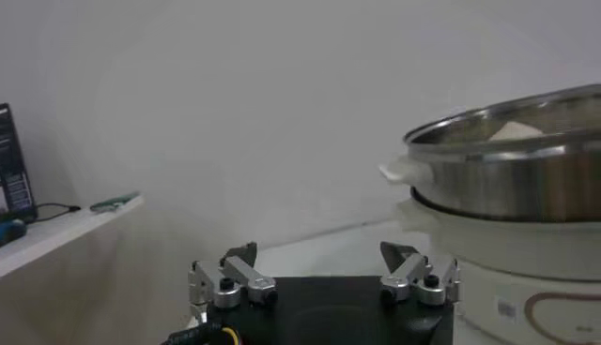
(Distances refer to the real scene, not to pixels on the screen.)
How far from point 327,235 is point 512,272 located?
448mm

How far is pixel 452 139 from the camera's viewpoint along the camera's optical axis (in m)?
0.465

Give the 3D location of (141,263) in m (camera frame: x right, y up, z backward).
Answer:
(-0.409, -0.223, -0.773)

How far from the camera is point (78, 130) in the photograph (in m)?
0.715

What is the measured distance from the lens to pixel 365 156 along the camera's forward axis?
2.268ft

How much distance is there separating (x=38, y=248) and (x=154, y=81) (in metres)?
0.419

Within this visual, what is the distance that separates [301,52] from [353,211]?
372 mm

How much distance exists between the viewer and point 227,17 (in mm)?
651

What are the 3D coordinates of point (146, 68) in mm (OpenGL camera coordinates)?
(-350, 237, -680)

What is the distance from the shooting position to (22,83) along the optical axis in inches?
27.66

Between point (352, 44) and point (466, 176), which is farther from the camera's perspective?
point (352, 44)

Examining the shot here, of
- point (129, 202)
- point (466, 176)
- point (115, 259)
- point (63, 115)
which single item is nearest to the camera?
point (466, 176)

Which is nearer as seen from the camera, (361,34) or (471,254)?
(471,254)

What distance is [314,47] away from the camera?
652mm

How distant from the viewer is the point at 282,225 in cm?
73.3

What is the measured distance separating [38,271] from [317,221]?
0.737m

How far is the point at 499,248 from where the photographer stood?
0.933 feet

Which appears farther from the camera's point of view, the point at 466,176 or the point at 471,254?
the point at 471,254

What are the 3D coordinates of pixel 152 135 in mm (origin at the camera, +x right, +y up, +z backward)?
(-348, 92, -708)

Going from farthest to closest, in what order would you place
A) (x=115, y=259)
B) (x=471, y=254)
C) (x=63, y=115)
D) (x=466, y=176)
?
(x=115, y=259) → (x=63, y=115) → (x=471, y=254) → (x=466, y=176)

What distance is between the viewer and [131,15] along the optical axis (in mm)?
661

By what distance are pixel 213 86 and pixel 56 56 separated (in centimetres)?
36.4

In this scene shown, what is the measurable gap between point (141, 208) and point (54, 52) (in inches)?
15.67
